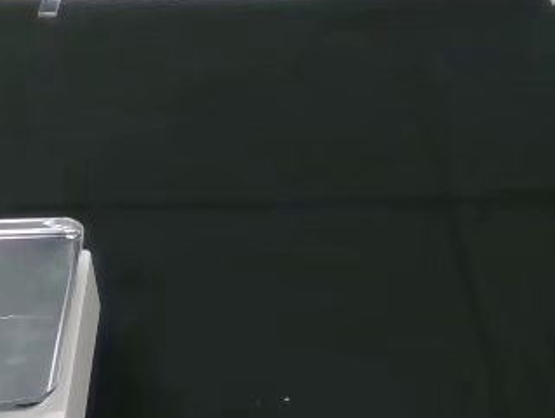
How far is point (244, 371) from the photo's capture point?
2.180 feet

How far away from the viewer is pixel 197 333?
0.690 meters

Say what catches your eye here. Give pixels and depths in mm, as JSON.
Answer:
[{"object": "black cloth", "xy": [416, 347], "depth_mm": 681}]

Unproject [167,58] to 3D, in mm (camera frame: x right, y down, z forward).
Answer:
(-98, -135, 960)

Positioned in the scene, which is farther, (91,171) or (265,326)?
(91,171)

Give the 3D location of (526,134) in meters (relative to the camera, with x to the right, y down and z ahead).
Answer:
(0.202, -0.060, 0.868)

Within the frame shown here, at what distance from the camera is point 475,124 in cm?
88.1

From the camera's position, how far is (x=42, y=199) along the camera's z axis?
800 mm

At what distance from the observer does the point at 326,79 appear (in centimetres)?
93.5

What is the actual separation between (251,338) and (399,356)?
0.315 ft

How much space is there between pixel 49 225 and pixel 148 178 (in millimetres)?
168

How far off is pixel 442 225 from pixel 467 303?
8.4 cm

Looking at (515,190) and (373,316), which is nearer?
(373,316)

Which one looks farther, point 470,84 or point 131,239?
point 470,84

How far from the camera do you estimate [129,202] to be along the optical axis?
0.797 meters

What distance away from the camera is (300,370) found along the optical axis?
66.6 centimetres

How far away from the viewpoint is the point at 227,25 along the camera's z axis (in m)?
1.008

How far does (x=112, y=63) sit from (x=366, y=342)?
399 millimetres
